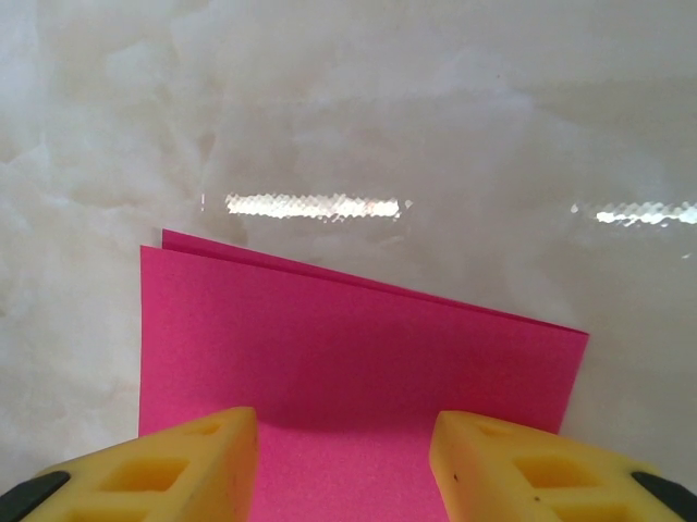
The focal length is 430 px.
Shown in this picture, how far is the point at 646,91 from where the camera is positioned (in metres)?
0.069

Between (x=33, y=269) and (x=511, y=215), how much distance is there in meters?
0.123

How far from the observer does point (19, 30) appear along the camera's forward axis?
101mm

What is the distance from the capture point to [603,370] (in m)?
0.080

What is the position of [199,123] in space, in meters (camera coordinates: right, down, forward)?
(-0.032, -0.031, 0.093)

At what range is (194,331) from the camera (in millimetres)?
103

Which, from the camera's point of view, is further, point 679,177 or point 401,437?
point 401,437

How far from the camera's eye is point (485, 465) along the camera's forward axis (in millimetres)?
66

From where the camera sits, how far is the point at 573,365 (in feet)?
0.263

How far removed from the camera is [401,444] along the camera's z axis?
94 mm

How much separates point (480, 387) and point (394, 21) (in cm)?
7.2

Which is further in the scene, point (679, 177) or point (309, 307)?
point (309, 307)

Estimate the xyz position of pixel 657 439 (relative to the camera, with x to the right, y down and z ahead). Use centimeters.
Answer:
(5.8, 3.3, 7.9)

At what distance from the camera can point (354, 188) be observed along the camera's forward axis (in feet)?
0.282

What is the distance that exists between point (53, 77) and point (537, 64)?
0.107 metres

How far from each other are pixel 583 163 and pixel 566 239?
1.3cm

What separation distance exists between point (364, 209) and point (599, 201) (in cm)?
4.2

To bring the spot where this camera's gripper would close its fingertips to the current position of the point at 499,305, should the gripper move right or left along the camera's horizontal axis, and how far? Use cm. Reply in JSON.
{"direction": "right", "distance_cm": 2.8}

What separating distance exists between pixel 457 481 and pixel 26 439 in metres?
0.134

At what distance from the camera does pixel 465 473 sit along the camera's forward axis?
7.6 cm

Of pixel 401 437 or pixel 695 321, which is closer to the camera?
pixel 695 321

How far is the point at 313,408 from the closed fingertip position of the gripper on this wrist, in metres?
0.011

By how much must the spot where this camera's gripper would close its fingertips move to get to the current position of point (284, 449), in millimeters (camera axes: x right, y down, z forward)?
(-16, 9, 10)

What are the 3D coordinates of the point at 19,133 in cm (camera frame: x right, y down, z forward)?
(-8.4, -3.4, 10.8)

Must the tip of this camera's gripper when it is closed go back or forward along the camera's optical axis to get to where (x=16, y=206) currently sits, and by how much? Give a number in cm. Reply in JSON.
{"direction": "forward", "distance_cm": 2.0}
